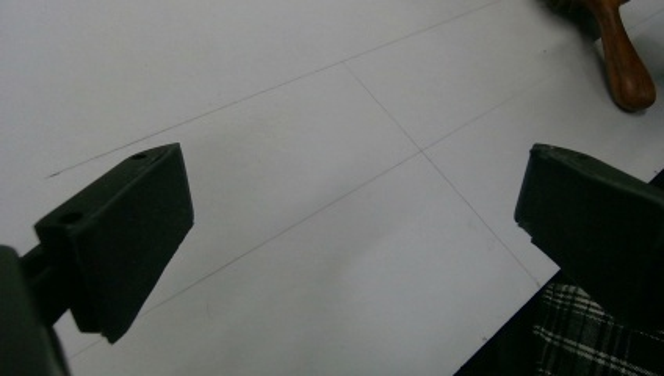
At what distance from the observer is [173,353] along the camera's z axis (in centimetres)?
15.2

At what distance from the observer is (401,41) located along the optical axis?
10.99 inches

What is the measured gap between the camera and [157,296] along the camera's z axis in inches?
6.40

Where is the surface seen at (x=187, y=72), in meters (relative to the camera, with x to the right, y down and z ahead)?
(-0.098, -0.078, 0.229)

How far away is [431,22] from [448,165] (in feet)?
0.485

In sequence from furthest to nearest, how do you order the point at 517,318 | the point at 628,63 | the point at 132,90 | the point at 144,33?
the point at 628,63 > the point at 144,33 > the point at 132,90 > the point at 517,318

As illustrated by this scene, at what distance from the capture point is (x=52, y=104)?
201 millimetres

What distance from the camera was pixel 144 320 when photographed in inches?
6.18

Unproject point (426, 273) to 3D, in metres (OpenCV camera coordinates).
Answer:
(0.053, 0.048, 0.190)

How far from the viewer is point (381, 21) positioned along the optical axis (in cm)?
28.7

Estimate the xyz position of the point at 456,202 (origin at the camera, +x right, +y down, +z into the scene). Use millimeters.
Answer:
(78, 9, 214)

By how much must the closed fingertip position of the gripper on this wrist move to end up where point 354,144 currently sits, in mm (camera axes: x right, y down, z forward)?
(10, -24, 115)

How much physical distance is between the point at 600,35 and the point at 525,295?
0.258 meters

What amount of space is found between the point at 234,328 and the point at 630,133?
1.065ft

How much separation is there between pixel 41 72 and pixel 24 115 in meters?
0.034

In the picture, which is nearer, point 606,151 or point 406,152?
point 406,152

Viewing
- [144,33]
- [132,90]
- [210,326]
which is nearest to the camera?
[210,326]

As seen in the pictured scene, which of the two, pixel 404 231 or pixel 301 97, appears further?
pixel 301 97

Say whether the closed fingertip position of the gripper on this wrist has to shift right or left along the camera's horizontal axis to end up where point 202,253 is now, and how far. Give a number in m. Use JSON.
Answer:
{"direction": "left", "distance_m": 0.072}

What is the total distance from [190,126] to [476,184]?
187 millimetres

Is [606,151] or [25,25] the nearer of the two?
[25,25]

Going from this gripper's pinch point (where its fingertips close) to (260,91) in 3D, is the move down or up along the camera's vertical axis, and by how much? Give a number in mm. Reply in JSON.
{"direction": "up", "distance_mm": 61}

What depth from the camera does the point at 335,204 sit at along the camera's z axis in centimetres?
20.1

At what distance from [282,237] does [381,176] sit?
73 mm

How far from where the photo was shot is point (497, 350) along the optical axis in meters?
0.184

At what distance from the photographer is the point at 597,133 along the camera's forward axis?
26.4 cm

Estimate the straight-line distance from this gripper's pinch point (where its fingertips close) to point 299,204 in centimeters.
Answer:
9.3
